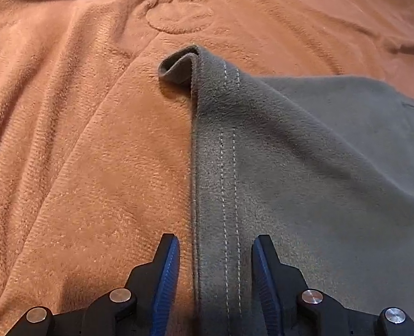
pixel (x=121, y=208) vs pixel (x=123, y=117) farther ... pixel (x=123, y=117)
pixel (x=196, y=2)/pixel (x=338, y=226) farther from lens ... pixel (x=196, y=2)
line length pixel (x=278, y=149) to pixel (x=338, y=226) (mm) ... 49
